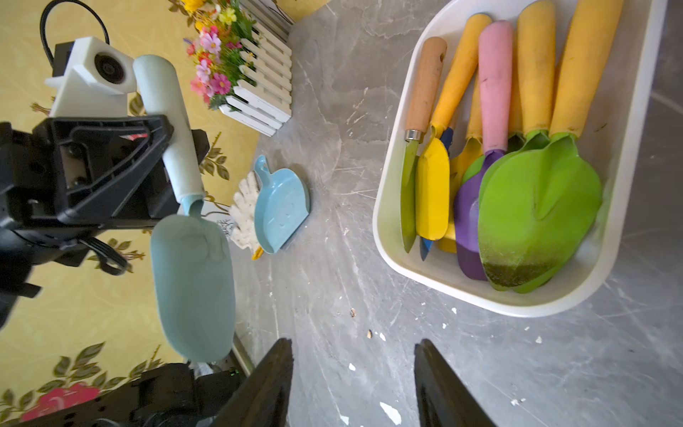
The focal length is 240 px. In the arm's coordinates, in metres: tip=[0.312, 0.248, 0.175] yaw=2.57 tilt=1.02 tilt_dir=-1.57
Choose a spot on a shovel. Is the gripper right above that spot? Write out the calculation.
Shovel: at (496, 36)
Where the gripper would land: (476, 327)
Offset right in the image ≈ 0.067 m
Offset up in the image ≈ 0.211 m
Image right, in the arm's axes = (cos(yaw), sin(yaw)) = (cos(2.57), sin(2.57)) = (-0.841, 0.541)
Image up, in the arm's axes = (-sin(yaw), cos(yaw)) = (-0.541, -0.841)
Move = offset right · image right + offset up · image up = 0.067 · (-0.841, 0.541) + 0.211 · (-0.541, -0.841) = (-0.170, -0.141) m
New position = tip + move = (0.312, 0.248) + (-0.170, -0.141) = (0.142, 0.107) m
Length of the move = √((-0.170)² + (-0.141)²) = 0.221 m
Lined up (within 0.02 m)? 0.221 ≥ 0.02, so no
